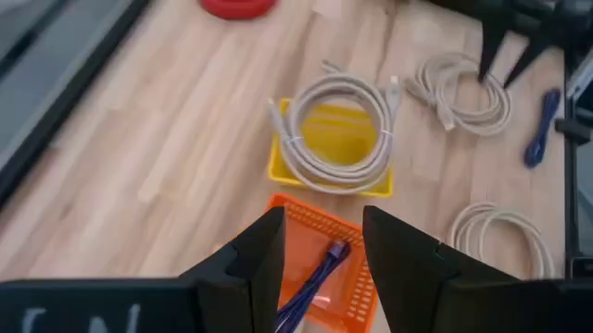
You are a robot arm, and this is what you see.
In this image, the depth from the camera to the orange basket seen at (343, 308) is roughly thirty-six centimetres.
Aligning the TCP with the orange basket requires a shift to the right.
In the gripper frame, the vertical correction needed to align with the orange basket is twenty-three centimetres down.
